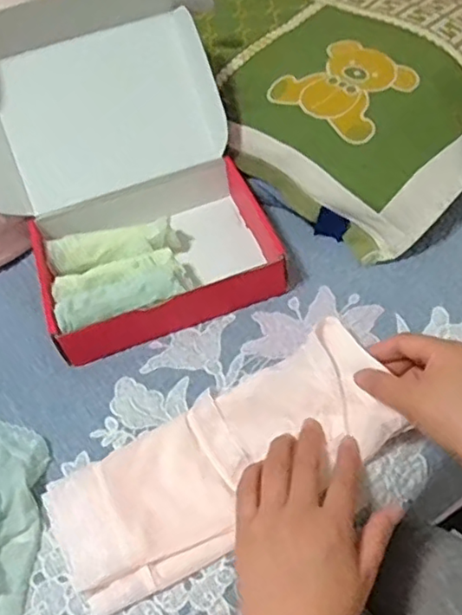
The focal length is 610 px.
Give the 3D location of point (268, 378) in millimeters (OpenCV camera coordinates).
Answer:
(29, 55, 470)

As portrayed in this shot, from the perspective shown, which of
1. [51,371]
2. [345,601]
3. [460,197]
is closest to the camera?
[345,601]

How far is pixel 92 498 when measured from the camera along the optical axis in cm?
42.0

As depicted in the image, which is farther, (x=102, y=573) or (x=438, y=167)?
(x=438, y=167)

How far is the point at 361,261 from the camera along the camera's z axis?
55.4 cm

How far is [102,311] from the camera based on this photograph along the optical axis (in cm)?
48.6

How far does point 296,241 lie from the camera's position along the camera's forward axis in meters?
0.579

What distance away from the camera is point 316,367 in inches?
18.47

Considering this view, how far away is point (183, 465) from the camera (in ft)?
1.431

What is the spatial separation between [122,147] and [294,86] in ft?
0.565

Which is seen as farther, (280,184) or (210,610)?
(280,184)

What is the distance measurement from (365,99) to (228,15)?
19.7 centimetres

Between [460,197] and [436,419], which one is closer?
[436,419]

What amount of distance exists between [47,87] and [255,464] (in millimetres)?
391

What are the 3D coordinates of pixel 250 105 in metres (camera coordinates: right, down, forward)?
(0.018, -0.191, 0.580)

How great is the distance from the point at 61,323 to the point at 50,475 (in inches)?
4.64

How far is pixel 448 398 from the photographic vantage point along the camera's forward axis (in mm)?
398

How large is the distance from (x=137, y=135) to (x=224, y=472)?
1.099 ft

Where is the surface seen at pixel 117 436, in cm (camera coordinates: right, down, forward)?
(-8.7, 10.0, 46.5)

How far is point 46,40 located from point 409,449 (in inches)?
18.57

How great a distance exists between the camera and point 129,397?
488 millimetres

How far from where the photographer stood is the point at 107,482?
426 millimetres

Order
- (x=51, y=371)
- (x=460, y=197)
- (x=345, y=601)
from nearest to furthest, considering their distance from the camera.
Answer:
(x=345, y=601)
(x=51, y=371)
(x=460, y=197)
